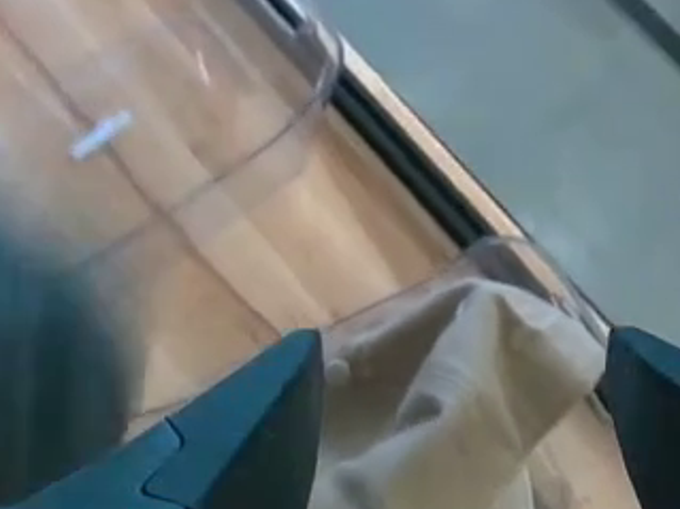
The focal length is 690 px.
<question>Could you estimate how far the spot at (463, 167) is from the camera? [m]</question>
<answer>0.479 meters.</answer>
<question>Check: the spot at (638, 269) nearer than 0.7 meters to camera?</question>
<answer>No.</answer>
<question>how much farther is the spot at (325, 205) compared to the spot at (489, 324)
[m]</question>
<answer>0.164 meters.</answer>
